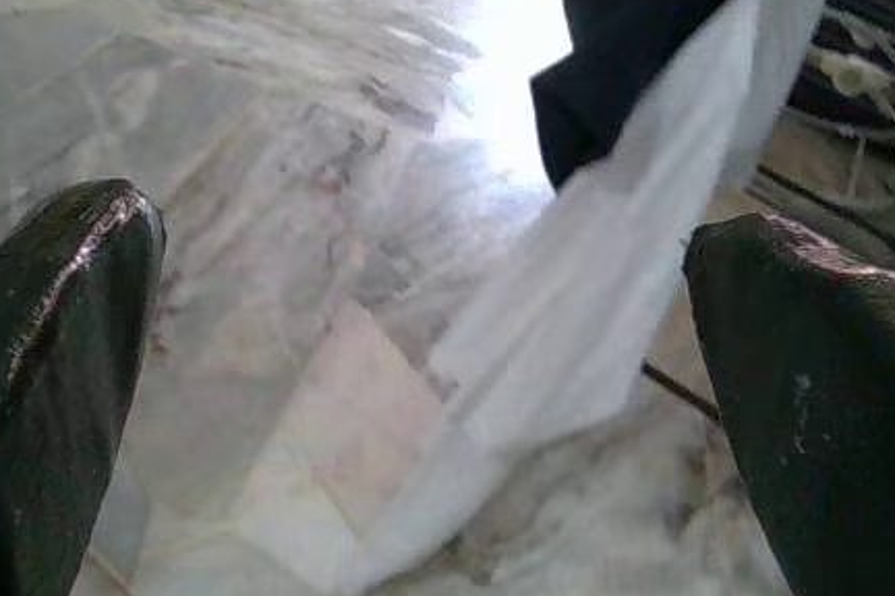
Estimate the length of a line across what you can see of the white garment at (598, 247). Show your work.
True size ≈ 9.9 cm
Opposite edges: (548, 207), (669, 304)
Apparent size = √((669 − 548)² + (304 − 207)²) = 155 px
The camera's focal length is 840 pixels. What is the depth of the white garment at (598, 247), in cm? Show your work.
Depth = focal length × true size / apparent size = 840 × 9.9 / 155 = 53.7 cm
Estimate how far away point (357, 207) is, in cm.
135.9
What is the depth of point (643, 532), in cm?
103.1
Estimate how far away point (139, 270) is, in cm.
9.3
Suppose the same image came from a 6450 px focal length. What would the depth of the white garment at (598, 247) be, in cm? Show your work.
Depth = focal length × true size / apparent size = 6450 × 9.9 / 155 = 412.0 cm
